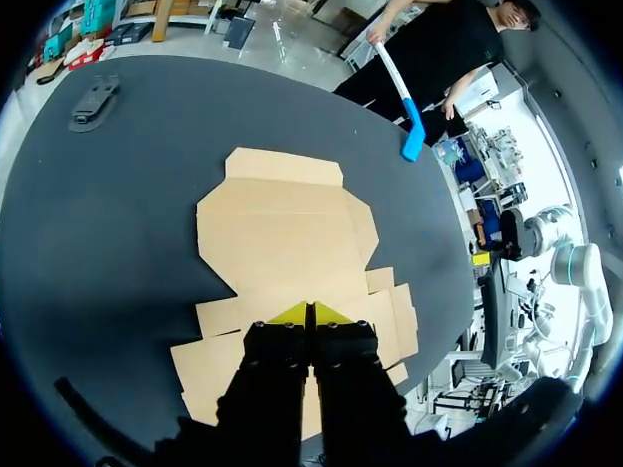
- Can you tell how far pixel (319, 272) is from the camera?
a: 393 mm
b: 266 mm
- b
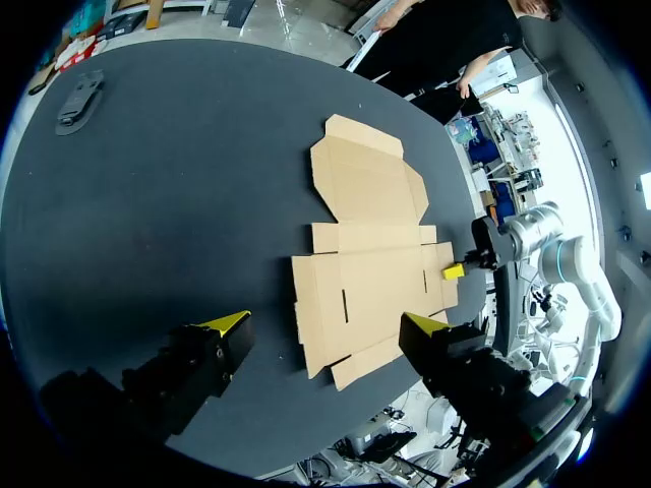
- Can you tell how far pixel (409, 269) is from the camera?
a: 232 mm
b: 344 mm
c: 157 mm
- b
